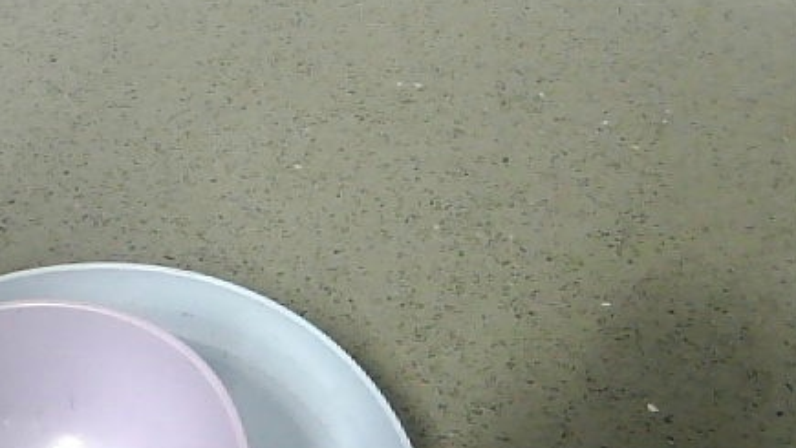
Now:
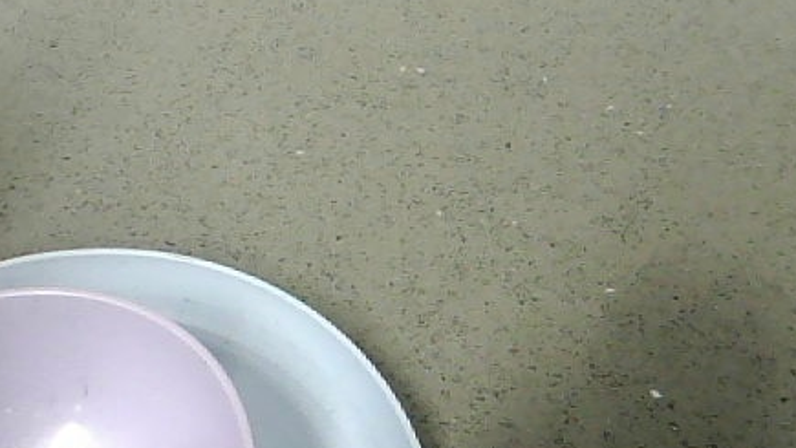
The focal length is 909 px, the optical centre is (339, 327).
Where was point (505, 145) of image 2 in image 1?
[503, 159]
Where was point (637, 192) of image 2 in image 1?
[633, 207]
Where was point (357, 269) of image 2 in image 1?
[355, 283]
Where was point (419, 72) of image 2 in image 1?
[417, 87]
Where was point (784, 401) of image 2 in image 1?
[779, 415]
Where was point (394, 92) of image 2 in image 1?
[391, 106]
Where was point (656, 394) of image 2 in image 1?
[652, 408]
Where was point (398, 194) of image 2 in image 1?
[395, 208]
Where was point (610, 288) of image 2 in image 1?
[606, 302]
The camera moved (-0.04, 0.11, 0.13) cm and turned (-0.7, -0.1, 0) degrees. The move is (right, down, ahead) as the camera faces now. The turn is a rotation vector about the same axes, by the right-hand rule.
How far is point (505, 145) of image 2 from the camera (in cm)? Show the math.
In image 1: (503, 159)
Lens distortion: small
Corrected for the turn = (503, 159) rotated by (0.7, 0.1, 0) degrees = (505, 147)
Disparity in y = 147 - 145 = 2 px, too small to triangulate
Depth by eye ≈ 41.5 cm
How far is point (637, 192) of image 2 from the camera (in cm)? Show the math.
In image 1: (633, 207)
Lens distortion: small
Corrected for the turn = (633, 207) rotated by (0.7, 0.1, 0) degrees = (635, 196)
Disparity in y = 196 - 192 = 4 px, too small to triangulate
Depth by eye ≈ 39.9 cm
